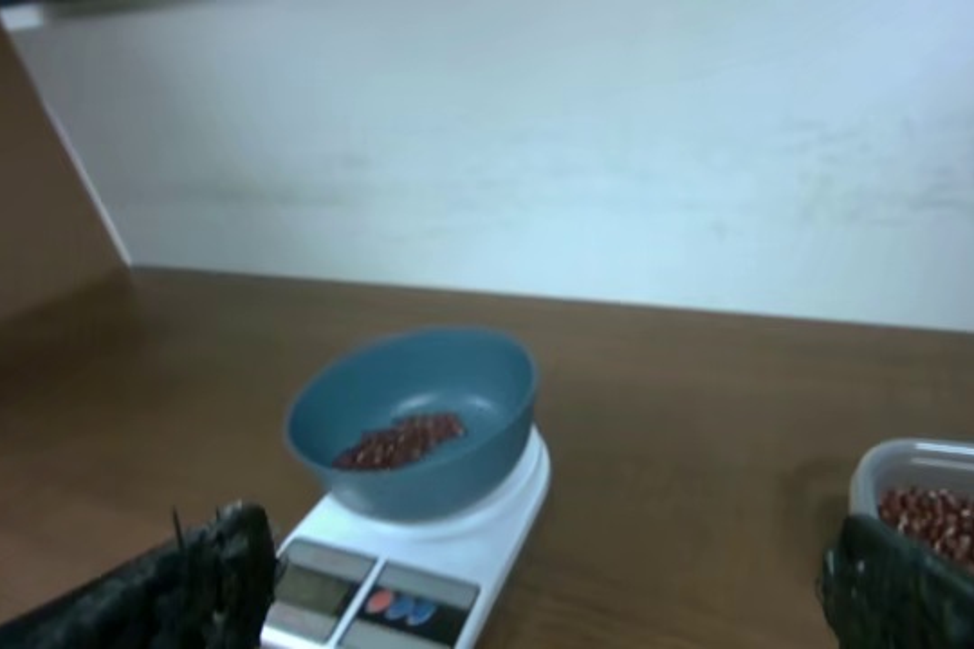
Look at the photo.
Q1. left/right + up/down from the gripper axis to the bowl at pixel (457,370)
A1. left by 3.3 inches, down by 6.4 inches

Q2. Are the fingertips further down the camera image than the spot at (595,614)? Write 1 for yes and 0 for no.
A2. 0

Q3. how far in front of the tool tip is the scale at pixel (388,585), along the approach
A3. roughly 7.4 inches

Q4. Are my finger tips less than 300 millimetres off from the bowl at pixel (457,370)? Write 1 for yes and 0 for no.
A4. 0

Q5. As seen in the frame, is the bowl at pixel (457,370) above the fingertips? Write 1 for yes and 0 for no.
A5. 1

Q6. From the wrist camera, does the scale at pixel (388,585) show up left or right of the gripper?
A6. left

